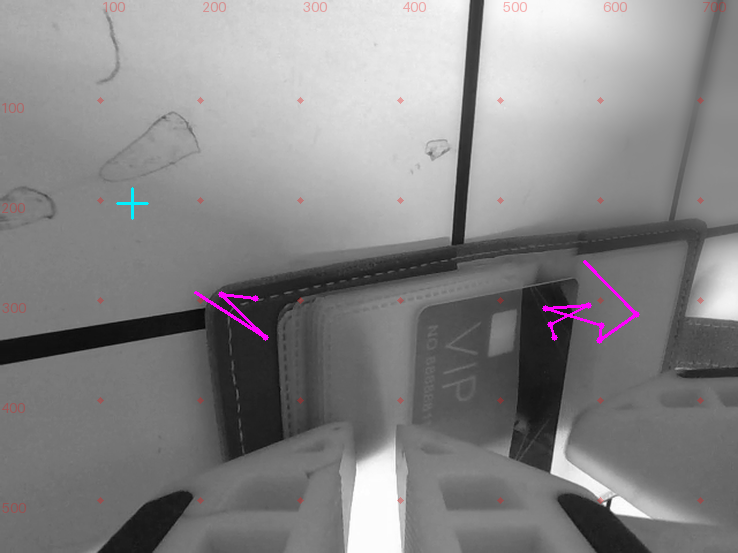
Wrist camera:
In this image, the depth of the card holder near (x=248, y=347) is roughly 8 centimeters.
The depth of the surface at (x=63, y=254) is 7 centimeters.
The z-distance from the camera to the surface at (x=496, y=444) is 12 centimeters.
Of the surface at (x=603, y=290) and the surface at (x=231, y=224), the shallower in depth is the surface at (x=231, y=224).
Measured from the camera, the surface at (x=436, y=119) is 10 centimeters away.
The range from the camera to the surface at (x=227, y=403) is 8 centimeters.
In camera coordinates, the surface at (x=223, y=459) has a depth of 9 centimeters.
